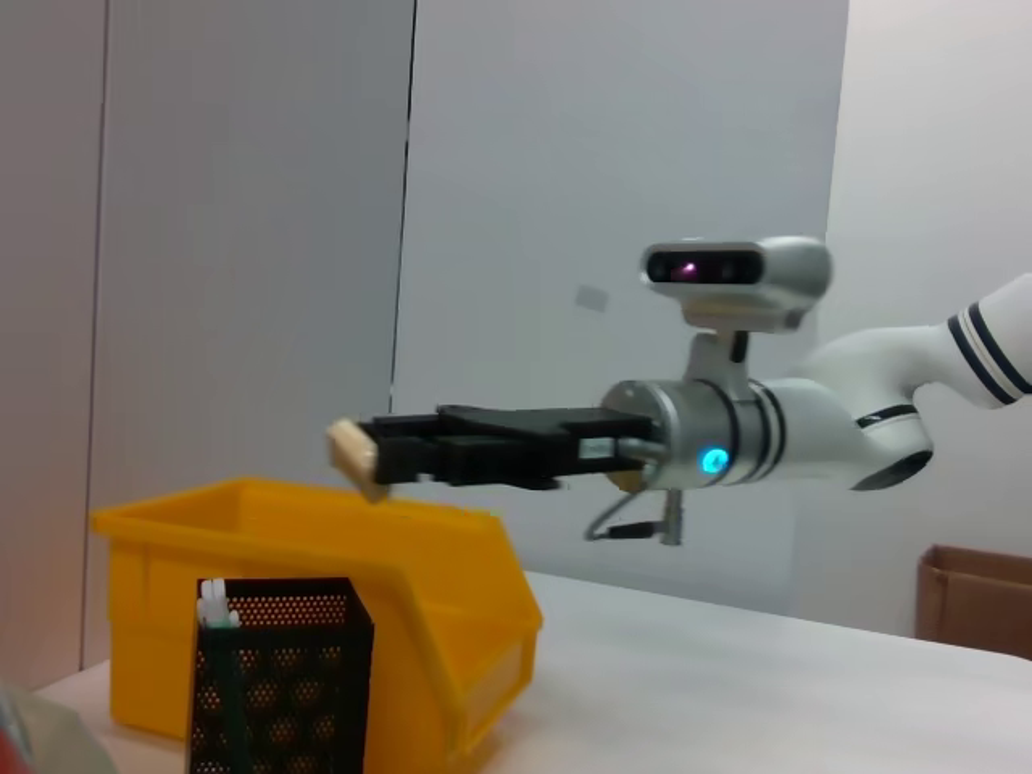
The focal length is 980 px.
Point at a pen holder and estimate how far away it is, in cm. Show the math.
Position in the image: (282, 679)
Opposite edges: (192, 675), (370, 675)
Apparent size = 370 - 192 = 178 px
True size ~ 7.1 cm
Depth = focal length * true size / apparent size = 980 * 7.1 / 178 = 39.1 cm
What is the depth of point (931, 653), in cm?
77.5
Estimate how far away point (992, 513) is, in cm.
264.1
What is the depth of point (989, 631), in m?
2.395
